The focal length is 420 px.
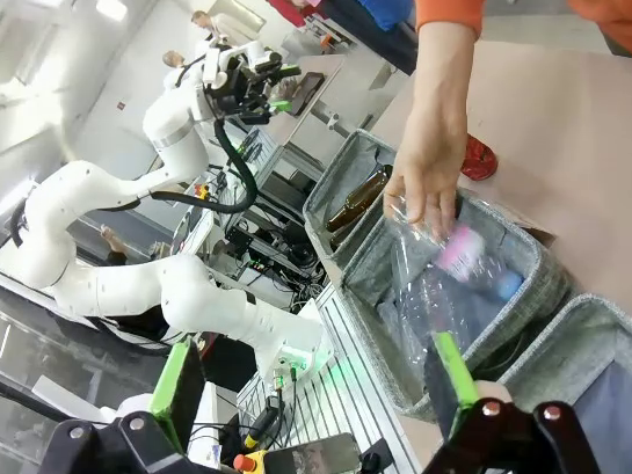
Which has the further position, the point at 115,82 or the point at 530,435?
the point at 115,82

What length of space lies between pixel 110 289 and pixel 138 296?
0.063 m

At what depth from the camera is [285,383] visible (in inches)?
38.90

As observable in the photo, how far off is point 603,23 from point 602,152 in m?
0.181

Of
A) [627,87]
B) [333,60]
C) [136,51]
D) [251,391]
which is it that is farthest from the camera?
[136,51]

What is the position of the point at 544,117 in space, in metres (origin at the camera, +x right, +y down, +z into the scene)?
(0.342, -0.177, 0.549)

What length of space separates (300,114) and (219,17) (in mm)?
3495

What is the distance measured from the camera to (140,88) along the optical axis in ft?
16.050

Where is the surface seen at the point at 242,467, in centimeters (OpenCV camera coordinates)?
(-15.9, 51.3, 83.1)

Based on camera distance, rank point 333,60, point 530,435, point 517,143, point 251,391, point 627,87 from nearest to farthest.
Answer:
point 530,435 → point 627,87 → point 517,143 → point 251,391 → point 333,60

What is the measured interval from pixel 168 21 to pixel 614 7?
18.234 feet

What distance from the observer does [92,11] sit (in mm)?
3015

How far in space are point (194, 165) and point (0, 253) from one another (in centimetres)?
336.9

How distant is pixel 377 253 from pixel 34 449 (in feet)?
9.830

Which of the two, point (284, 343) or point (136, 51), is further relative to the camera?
point (136, 51)

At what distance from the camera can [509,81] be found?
0.655 meters

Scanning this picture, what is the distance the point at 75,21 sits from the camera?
284.2 centimetres

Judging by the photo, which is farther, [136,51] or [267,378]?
[136,51]

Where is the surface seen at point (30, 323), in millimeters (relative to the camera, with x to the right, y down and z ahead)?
(-2364, 728, 2890)

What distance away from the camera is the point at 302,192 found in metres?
2.792

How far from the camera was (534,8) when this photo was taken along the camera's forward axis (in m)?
2.142

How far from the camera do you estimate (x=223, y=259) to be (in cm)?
249.0

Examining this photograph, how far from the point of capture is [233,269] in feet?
8.256
